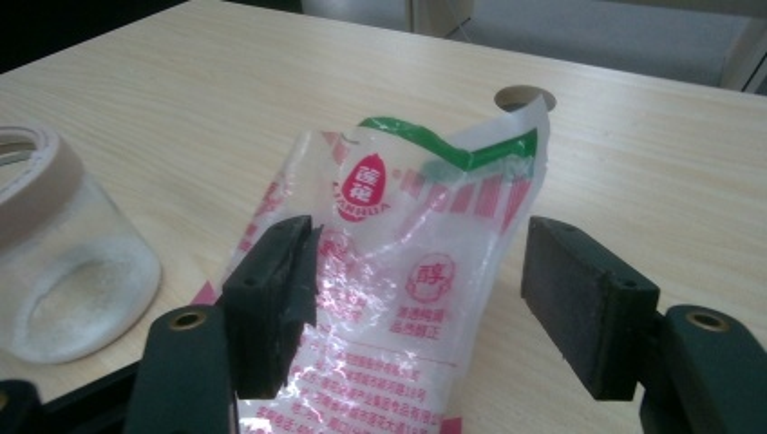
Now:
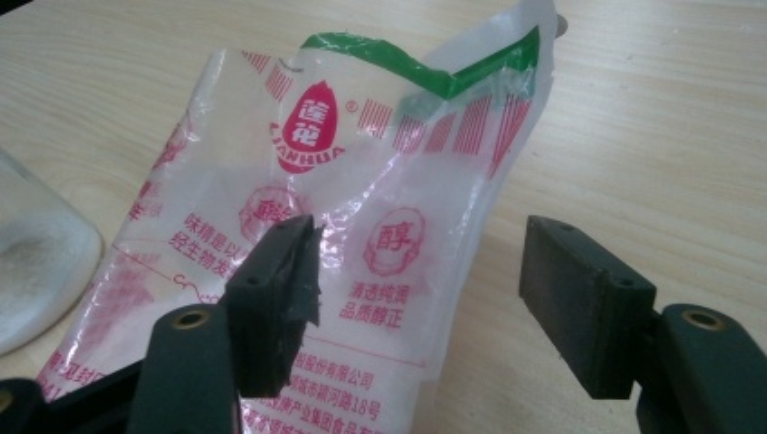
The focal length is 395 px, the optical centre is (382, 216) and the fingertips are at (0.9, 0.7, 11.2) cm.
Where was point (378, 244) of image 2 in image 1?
[417, 279]
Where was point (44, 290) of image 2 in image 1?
[114, 305]
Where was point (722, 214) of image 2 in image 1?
[675, 267]
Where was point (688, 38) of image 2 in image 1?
[653, 121]
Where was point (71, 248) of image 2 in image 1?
[137, 271]
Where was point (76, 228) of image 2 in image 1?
[141, 254]
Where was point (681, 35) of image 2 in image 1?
[647, 117]
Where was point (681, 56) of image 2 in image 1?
[647, 136]
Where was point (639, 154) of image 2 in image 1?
[612, 215]
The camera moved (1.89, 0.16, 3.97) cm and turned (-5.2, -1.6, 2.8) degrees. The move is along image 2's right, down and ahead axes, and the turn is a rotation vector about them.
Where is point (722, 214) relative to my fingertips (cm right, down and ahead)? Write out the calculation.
Match in image 1: (675, 267)
Lens distortion: small
Without the rotation = (675, 267) rotated by (5.2, 1.6, -2.8) degrees = (692, 217)
Shift in x = 692 - 722 = -30 px
Pixels from centre = 692 - 382 = 310 px
Depth = (focal length * move right - pixels from centre * move ahead) / shift = (395 * 1.89 - 310 * 3.97) / (-30) = (746.55 - 1230.7) / (-30) = -484.15 / (-30) = 16.1 cm
Right of the camera = (x - centre x) * depth / focal length = (722 - 382) * 16.1 / 395 = 13.9 cm
Down from the camera = (y - centre y) * depth / focal length = (214 - 216) * 16.1 / 395 = -0.1 cm
From the fingertips = (right, down, depth) - fingertips = (13.9, -0.1, 16.1) - (0.9, 0.7, 11.2) = (13.0, -0.8, 4.9) cm
Is that point where the fingertips would close? no
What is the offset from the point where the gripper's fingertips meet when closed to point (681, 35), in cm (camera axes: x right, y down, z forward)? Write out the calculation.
Match in image 1: (647, 117)
Lens distortion: small
Without the rotation = (647, 117) rotated by (5.2, 1.6, -2.8) degrees = (665, 62)
Shift in y = 62 - 35 = 27 px
Pixels from centre = 62 - 216 = -154 px
Depth = (focal length * move down - pixels from centre * move ahead) / shift = (395 * 0.16 - (-154) * 3.97) / 27 = (63.2 - (-611.38)) / 27 = 674.58 / 27 = 25.0 cm
Right of the camera ≈ 19.1 cm
Down from the camera ≈ -11.6 cm
From the fingertips = (right, down, depth) - fingertips = (19.1, -11.6, 25.0) - (0.9, 0.7, 11.2) = (18.2, -12.3, 13.8) cm
Is that point where the fingertips would close? no
